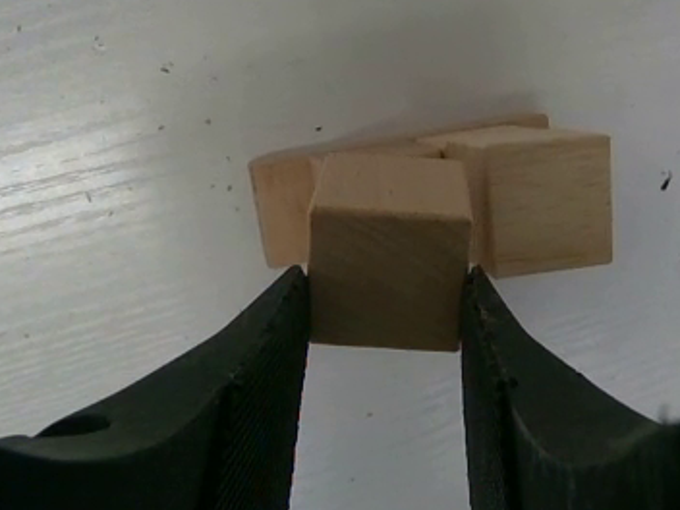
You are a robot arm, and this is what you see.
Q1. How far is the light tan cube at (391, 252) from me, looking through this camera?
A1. That's 141 millimetres.

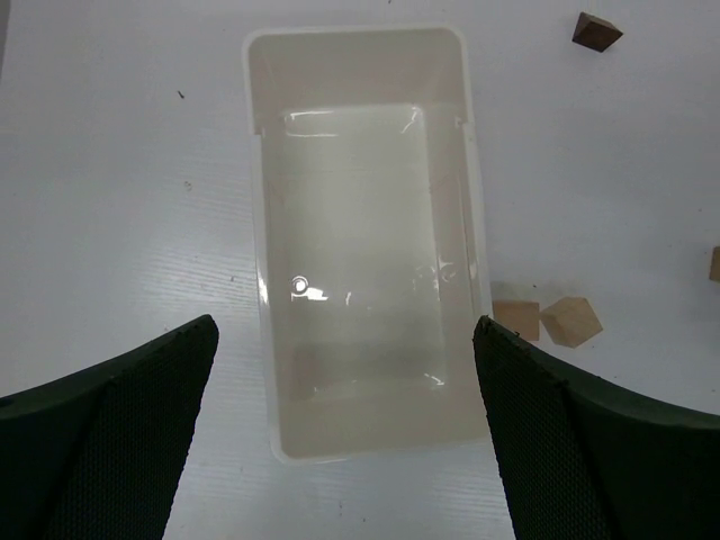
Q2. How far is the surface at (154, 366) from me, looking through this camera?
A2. That's 105 millimetres.

